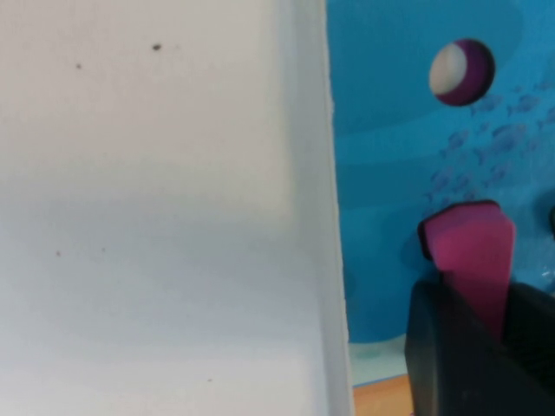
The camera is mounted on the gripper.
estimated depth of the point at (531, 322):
10.1 cm
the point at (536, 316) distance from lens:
10.0 cm
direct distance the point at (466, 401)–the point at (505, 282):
4.7 cm
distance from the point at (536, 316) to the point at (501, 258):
1.3 cm
